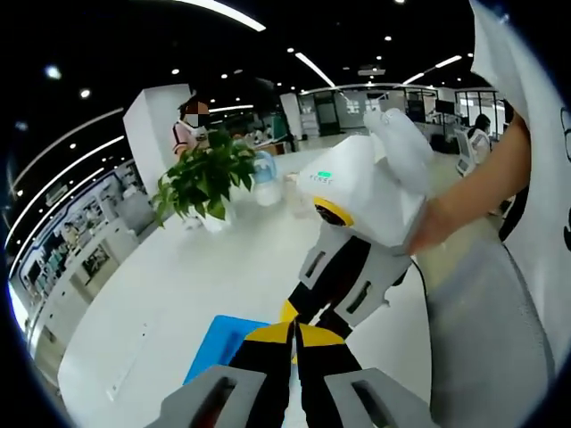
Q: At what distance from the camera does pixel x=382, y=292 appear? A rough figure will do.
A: 0.11 meters
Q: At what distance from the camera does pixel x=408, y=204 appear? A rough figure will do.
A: 0.09 meters
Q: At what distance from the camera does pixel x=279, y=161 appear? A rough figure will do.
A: 1.34 meters
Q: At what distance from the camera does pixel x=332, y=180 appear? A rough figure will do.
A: 0.09 meters
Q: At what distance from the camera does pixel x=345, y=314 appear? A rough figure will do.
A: 0.13 meters
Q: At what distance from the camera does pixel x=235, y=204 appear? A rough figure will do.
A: 0.82 meters
